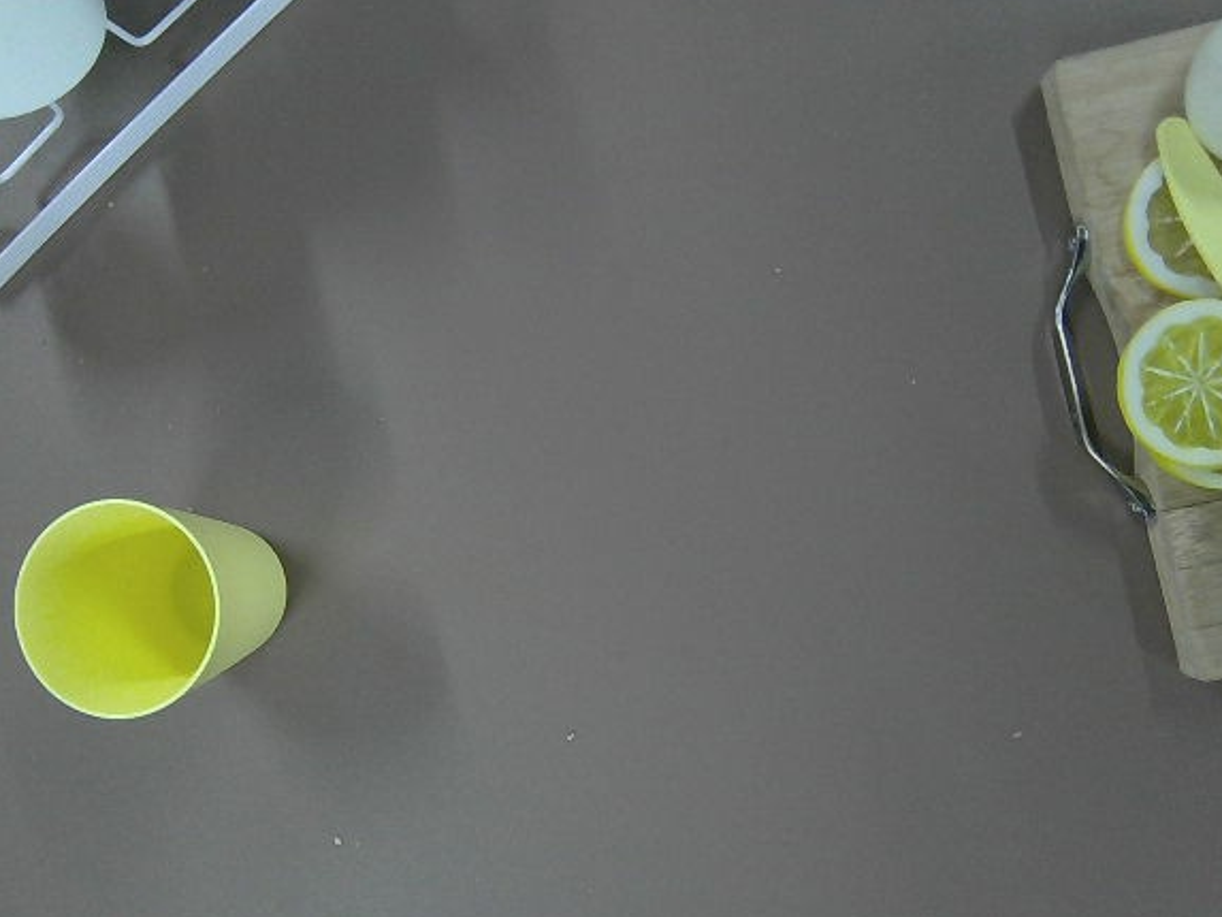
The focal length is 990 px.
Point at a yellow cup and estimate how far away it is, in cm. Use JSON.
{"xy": [118, 613], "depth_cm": 37.2}
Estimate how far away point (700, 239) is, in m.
0.391
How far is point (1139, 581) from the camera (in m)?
0.367
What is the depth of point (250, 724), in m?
0.404
